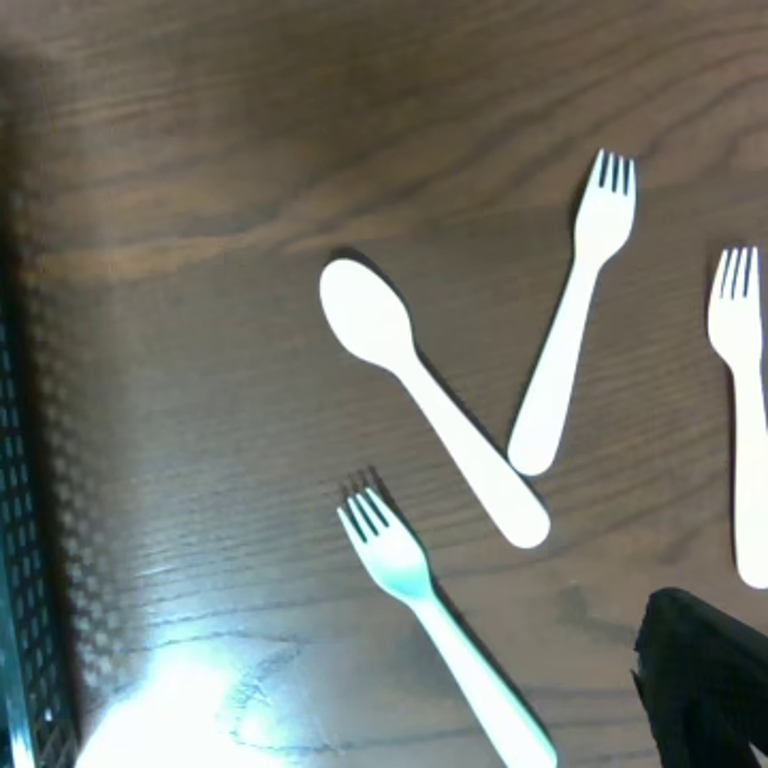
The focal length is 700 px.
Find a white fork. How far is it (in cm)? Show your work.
Pixel: (604, 216)
Opposite edges: (521, 470), (624, 159)
Size in pixels = √((624 - 521)² + (470 - 159)²) = 328 px
Actual size ≈ 15.7 cm
Distance from the camera = focal length · actual size / size in pixels = 700 · 15.7 / 328 = 33.5 cm
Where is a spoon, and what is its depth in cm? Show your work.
Pixel: (363, 308)
Opposite edges: (330, 262), (527, 547)
Size in pixels = √((527 - 330)² + (547 - 262)²) = 346 px
Actual size ≈ 15.9 cm
Distance from the camera = focal length · actual size / size in pixels = 700 · 15.9 / 346 = 32.2 cm
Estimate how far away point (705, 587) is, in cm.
32.7
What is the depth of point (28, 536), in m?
0.286
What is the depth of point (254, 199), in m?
0.325
